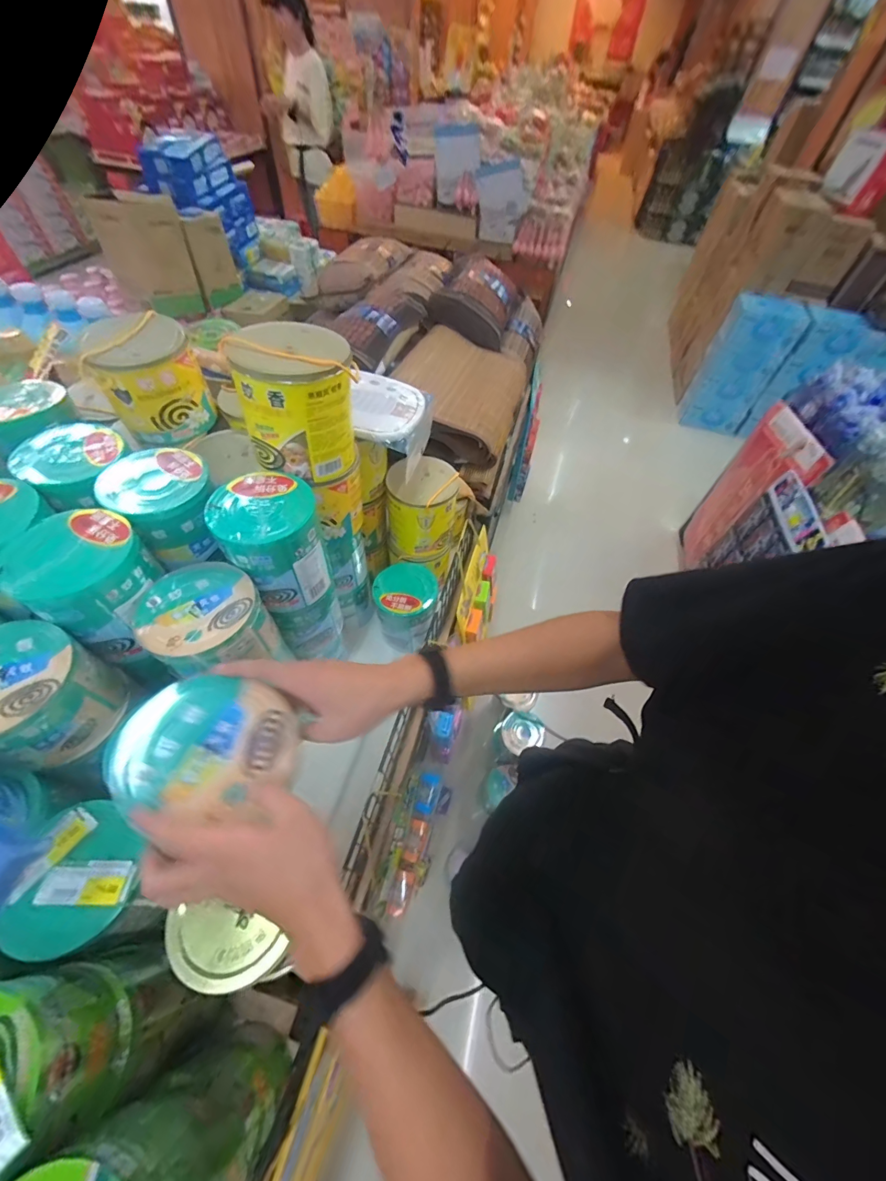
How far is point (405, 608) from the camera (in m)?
0.84
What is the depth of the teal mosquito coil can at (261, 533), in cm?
58.3
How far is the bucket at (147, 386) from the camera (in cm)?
65.1
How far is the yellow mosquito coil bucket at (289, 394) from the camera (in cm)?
56.0
